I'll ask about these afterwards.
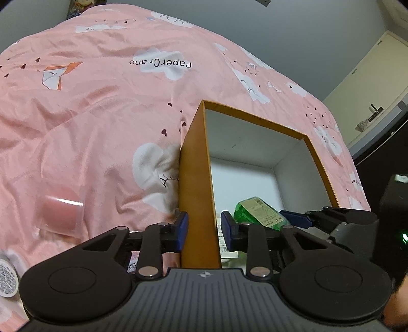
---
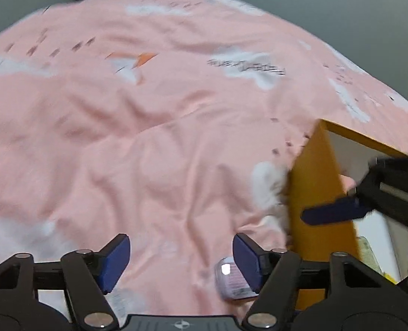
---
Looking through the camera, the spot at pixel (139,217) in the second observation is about 266 mm away.
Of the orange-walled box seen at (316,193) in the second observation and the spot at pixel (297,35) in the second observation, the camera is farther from the spot at pixel (297,35) in the second observation.
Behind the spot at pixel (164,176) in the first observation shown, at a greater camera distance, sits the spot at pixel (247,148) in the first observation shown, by 57 mm.
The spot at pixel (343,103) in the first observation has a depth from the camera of 1855 mm.
